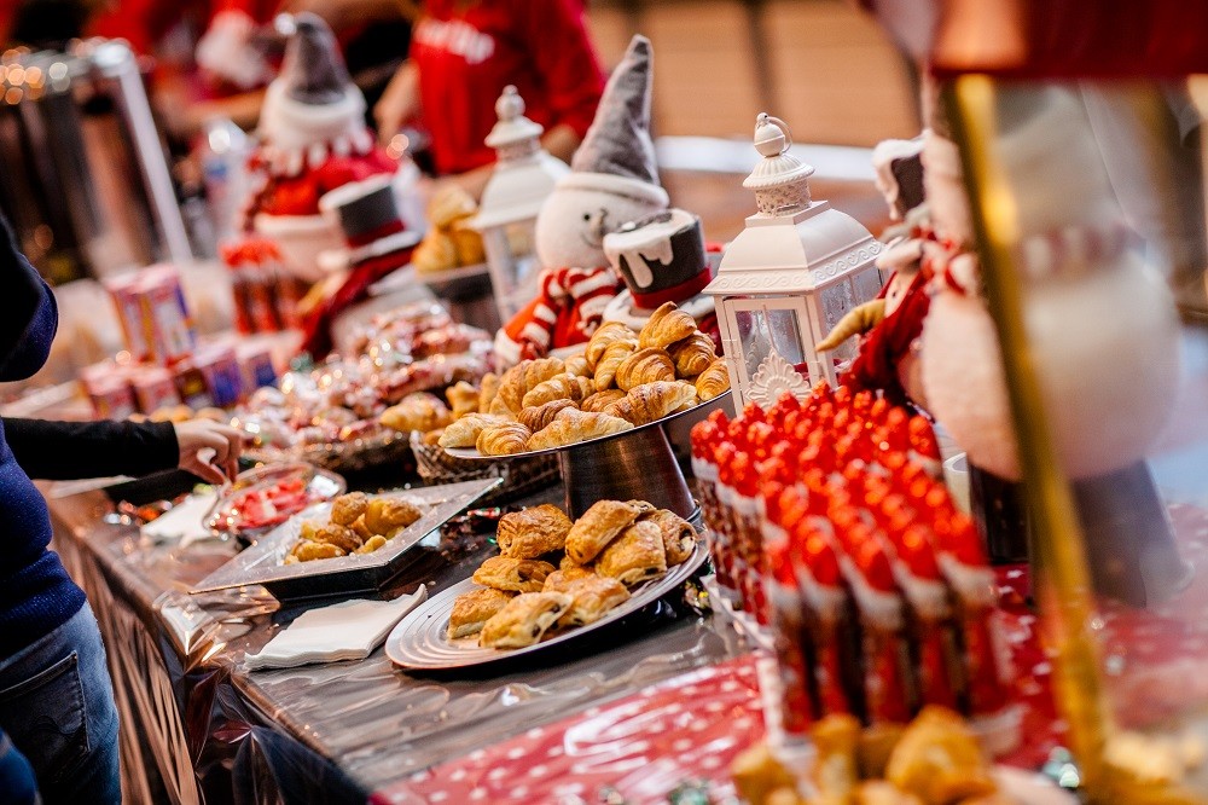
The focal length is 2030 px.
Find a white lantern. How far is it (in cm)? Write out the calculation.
Location: (789, 279)
Edge pixels: (772, 403), (787, 127)
Size in the image = √((787 - 772)² + (403 - 127)²) = 276 px
Real size ≈ 29.5 cm
Distance = focal length · real size / size in the image = 2030 · 29.5 / 276 = 217.0 cm
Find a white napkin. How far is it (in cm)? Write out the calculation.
Location: (336, 632)
Edge pixels: (247, 661), (425, 596)
Size in the image = √((425 - 247)² + (661 - 596)²) = 189 px
Real size ≈ 21.0 cm
Distance = focal length · real size / size in the image = 2030 · 21.0 / 189 = 225.6 cm
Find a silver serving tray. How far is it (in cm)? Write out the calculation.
Location: (465, 650)
Edge pixels: (385, 650), (707, 556)
Size in the image = √((707 - 385)² + (650 - 556)²) = 335 px
Real size ≈ 35.2 cm
Distance = focal length · real size / size in the image = 2030 · 35.2 / 335 = 213.3 cm
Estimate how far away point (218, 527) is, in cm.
271.7
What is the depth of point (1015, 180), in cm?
153.5
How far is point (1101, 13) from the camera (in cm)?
145.4
